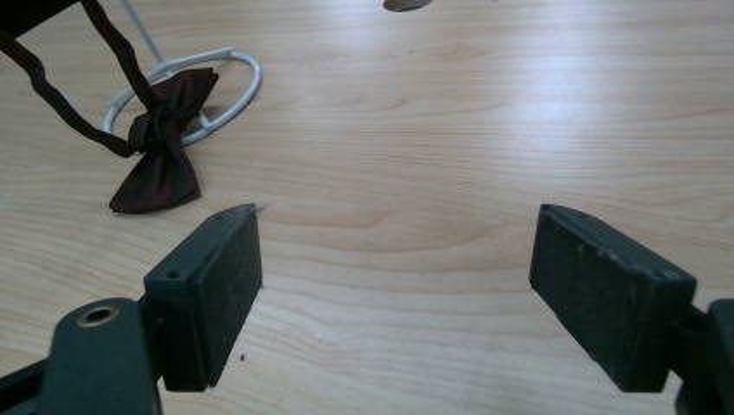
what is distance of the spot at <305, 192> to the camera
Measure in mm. 218 millimeters.
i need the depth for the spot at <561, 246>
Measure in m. It's about 0.086 meters away.
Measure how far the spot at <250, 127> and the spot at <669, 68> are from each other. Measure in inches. Roughly 10.7 inches in a straight line.
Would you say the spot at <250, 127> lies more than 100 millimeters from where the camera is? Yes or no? yes
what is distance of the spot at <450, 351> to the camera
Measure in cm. 15.0 centimeters.
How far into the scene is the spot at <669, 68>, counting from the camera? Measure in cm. It's about 22.6 centimeters away.
